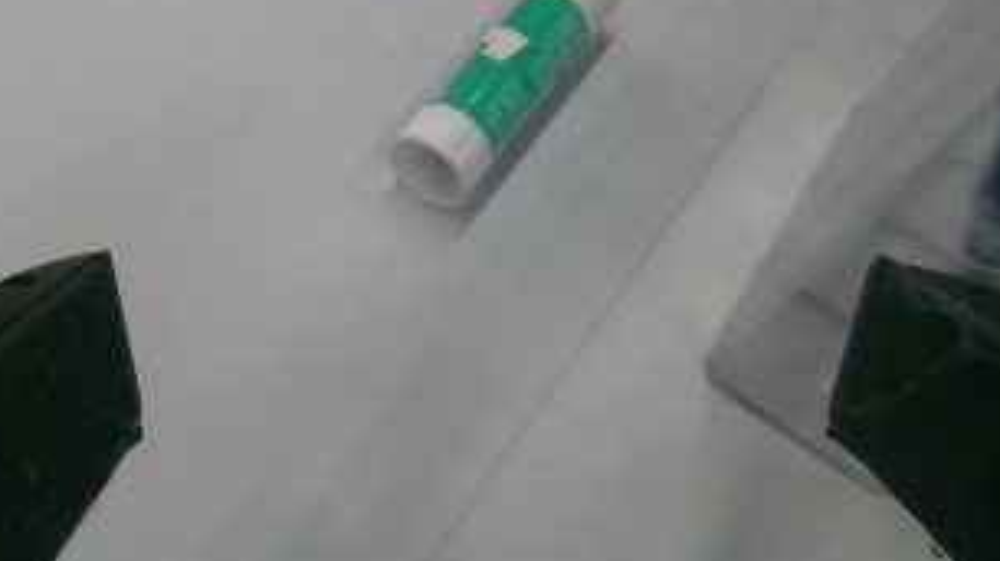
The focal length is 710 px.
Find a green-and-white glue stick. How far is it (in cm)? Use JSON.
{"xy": [457, 132], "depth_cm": 18.6}
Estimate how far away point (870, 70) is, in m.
0.246
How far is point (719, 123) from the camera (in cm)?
22.9
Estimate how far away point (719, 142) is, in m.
0.226
